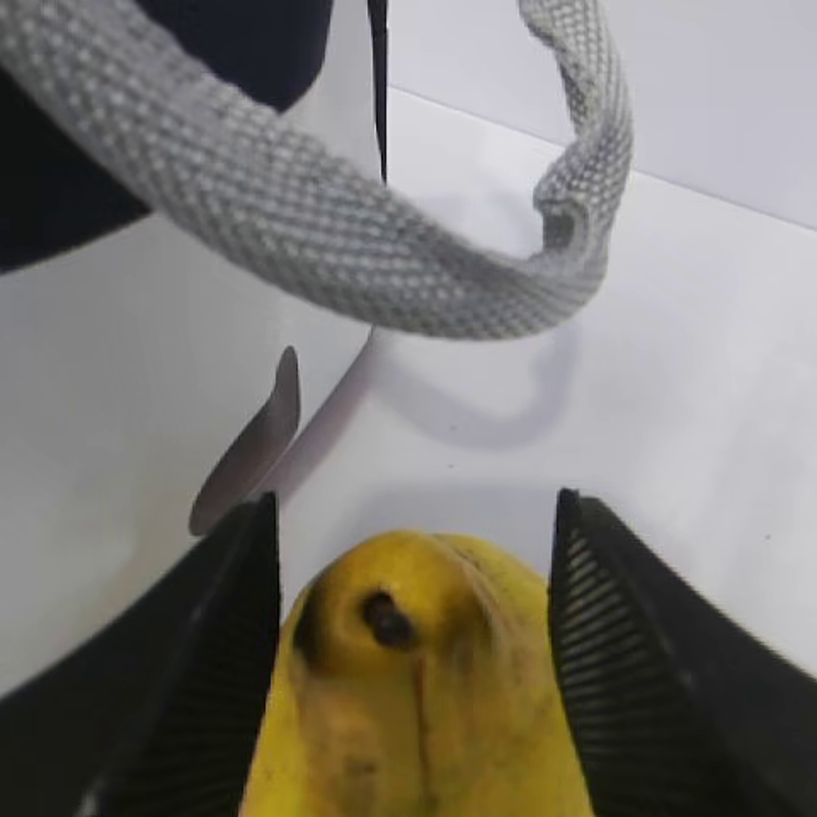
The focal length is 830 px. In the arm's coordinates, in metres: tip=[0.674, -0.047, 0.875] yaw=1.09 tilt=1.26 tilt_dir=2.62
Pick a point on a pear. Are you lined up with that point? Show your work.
Pear: pixel (419, 679)
Going straight down, the gripper lands at: (410, 570)
Gap right in the picture ≈ 0.002 m
Gap up in the picture ≈ -0.014 m
Picture right, in the arm's axes = (cos(yaw), sin(yaw)) = (cos(1.09), sin(1.09)) = (0.462, 0.887)
Picture up, in the arm's axes = (-sin(yaw), cos(yaw)) = (-0.887, 0.462)
Move = gap right * picture right + gap up * picture up = 0.002 * (0.462, 0.887) + (-0.014) * (-0.887, 0.462) = (0.013, -0.005) m
New position = tip + move = (0.674, -0.047) + (0.013, -0.005) = (0.687, -0.052) m
Length of the move = sqrt(0.013^2 + (-0.005)^2) = 0.014 m
Lined up (within 0.02 m)? 0.014 < 0.02, so yes
